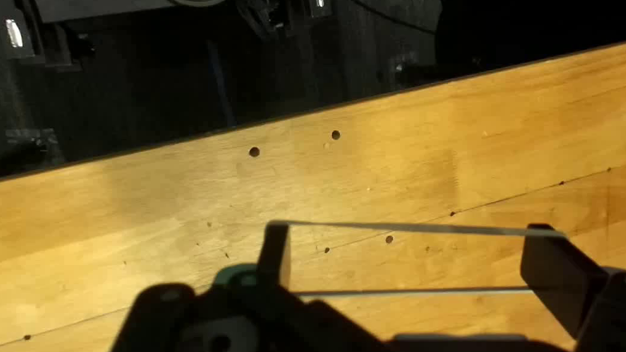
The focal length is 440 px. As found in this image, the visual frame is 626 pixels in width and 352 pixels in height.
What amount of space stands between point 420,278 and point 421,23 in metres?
0.949

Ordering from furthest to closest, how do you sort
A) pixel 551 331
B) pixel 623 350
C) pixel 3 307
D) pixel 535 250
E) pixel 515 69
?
pixel 551 331
pixel 515 69
pixel 3 307
pixel 535 250
pixel 623 350

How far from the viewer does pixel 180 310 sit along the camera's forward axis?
10.3cm

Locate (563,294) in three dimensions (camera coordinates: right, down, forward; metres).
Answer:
(0.076, 0.036, 0.132)

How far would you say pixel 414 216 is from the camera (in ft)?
1.529

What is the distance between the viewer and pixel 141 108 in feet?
3.685

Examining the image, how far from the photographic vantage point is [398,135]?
17.21 inches

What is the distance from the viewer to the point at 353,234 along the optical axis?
45.6 centimetres

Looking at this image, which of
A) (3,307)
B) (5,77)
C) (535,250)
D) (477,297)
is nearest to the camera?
(535,250)

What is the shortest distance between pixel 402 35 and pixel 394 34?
2.2cm

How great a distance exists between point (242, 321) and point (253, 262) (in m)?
0.331

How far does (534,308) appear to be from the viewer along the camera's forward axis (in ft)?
1.801

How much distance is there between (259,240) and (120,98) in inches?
32.96

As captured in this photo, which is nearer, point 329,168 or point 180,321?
point 180,321

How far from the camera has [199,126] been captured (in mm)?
1167

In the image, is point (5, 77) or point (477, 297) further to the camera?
point (5, 77)

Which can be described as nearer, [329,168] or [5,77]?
[329,168]

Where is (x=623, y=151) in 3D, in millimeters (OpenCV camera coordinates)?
(366, -29, 509)

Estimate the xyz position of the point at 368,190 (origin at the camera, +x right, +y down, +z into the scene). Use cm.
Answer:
(5.6, 1.5, 44.5)

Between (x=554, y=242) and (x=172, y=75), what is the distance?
1.104 m

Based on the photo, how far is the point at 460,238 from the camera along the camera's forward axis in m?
0.490

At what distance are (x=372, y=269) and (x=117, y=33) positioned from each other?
2.980 ft

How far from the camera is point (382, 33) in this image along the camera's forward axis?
4.016 feet
